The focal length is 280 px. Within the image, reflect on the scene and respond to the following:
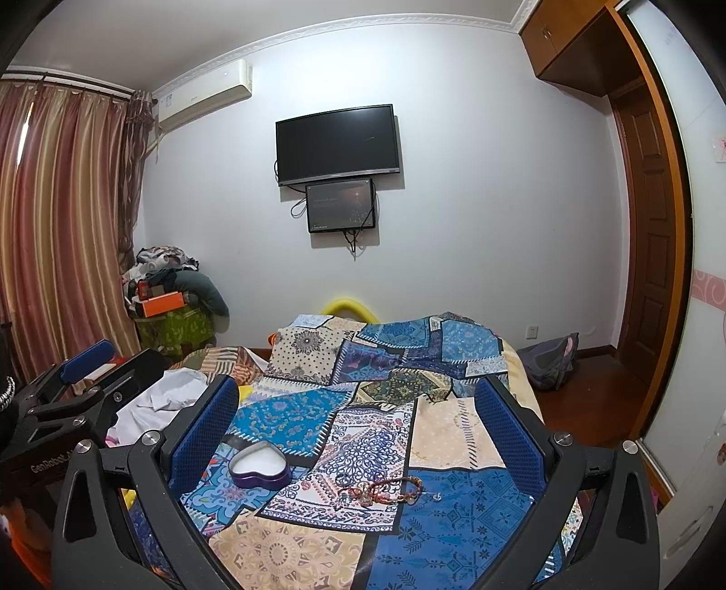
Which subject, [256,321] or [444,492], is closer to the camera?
[444,492]

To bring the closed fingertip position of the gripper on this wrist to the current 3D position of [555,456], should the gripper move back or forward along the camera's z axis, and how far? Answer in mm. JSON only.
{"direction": "back", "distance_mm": 70}

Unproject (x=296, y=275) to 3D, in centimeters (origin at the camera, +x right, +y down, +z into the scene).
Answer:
(-36.9, -16.2, 176.5)

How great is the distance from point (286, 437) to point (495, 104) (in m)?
1.999

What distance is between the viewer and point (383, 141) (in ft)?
4.649

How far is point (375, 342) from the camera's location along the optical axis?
0.957 meters

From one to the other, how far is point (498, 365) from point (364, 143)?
1.354 metres

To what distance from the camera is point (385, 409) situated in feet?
1.794

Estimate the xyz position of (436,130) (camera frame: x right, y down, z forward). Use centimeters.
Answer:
(49.7, -102.3, 140.8)

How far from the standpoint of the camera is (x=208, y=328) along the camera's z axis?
184.6 centimetres

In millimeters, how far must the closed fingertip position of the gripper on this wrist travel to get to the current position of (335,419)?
446

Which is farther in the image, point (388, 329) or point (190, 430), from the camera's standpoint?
point (388, 329)

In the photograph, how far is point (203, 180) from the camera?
1.702 m

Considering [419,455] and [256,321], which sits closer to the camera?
[419,455]

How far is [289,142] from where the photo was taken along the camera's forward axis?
1491 mm

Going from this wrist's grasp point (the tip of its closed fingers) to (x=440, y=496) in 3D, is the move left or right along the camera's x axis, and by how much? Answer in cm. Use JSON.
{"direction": "right", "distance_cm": 11.0}

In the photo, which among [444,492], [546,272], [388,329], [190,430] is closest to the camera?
[190,430]

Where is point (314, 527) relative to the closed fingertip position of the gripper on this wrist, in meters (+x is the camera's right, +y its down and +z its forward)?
(-0.046, 0.222, 0.111)

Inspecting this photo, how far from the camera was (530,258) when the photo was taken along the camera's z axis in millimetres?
1499

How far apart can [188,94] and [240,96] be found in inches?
18.25

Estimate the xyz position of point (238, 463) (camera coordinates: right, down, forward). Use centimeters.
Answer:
(-19.0, 26.9, 37.9)

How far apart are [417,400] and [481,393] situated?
445 mm

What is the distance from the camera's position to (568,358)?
1.280 m

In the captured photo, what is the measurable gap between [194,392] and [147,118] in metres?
2.331

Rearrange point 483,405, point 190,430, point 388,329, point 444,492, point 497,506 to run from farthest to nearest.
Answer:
point 388,329
point 444,492
point 497,506
point 483,405
point 190,430

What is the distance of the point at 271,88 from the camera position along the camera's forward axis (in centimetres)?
146.9

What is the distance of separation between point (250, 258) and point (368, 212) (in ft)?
2.770
